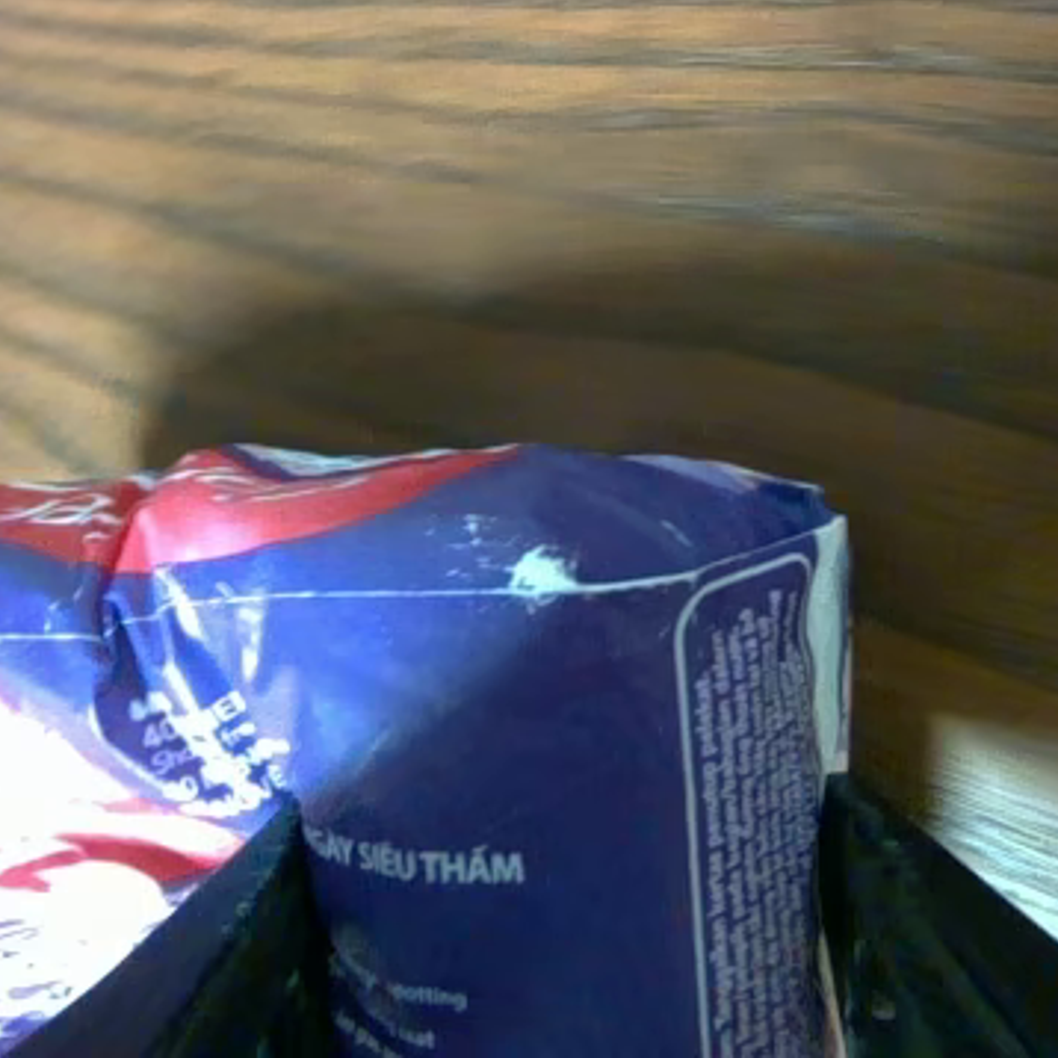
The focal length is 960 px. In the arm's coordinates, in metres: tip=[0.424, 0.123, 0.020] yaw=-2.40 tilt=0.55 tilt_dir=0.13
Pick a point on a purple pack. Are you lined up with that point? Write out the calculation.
Purple pack: at (495, 645)
Spot straight below the gripper: (553, 874)
Offset right in the image ≈ 0.004 m
Offset up in the image ≈ 0.029 m
Image right, in the arm's axes = (cos(yaw), sin(yaw)) = (cos(-2.40), sin(-2.40)) = (-0.737, -0.675)
Image up, in the arm's axes = (-sin(yaw), cos(yaw)) = (0.675, -0.737)
Move = offset right × image right + offset up × image up = 0.004 × (-0.737, -0.675) + 0.029 × (0.675, -0.737) = (0.017, -0.024) m
Goal = tip + move = (0.424, 0.123) + (0.017, -0.024) = (0.441, 0.099) m
Distance to move = √(0.017² + (-0.024)²) = 0.029 m
Lined up (within 0.02 m)? 0.029 ≥ 0.02, so no
